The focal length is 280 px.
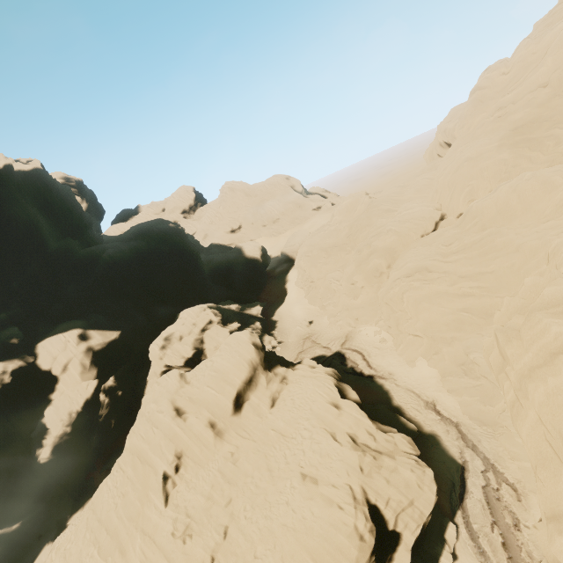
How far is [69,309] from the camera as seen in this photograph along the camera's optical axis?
4497 centimetres

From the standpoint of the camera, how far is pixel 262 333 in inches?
1918

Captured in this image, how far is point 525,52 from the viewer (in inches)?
1240

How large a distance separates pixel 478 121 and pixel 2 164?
6798cm

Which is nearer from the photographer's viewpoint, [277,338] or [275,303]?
[277,338]

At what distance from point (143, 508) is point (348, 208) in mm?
47492

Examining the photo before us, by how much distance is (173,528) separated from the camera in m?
16.4

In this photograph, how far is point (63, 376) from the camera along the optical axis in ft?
123

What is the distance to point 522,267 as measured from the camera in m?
21.9

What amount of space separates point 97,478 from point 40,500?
5887mm

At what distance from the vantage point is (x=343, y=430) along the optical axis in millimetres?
20688

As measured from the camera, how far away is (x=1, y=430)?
33531 millimetres

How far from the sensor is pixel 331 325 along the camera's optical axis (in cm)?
4534

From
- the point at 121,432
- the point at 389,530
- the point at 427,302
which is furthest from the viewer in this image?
the point at 121,432

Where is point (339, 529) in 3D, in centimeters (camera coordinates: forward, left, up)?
(1461, -299, -1285)

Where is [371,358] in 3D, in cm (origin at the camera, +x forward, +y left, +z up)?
(3491, -1118, -954)

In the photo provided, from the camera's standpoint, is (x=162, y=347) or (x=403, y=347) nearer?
(x=403, y=347)

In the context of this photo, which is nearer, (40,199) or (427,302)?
(427,302)

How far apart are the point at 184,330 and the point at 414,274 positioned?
32.8 m

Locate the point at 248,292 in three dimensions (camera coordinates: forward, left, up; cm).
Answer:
(6750, 791, -264)

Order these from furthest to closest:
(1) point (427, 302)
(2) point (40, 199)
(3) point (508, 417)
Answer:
1. (2) point (40, 199)
2. (1) point (427, 302)
3. (3) point (508, 417)

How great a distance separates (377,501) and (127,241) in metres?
62.3

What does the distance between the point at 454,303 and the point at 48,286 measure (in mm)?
57941
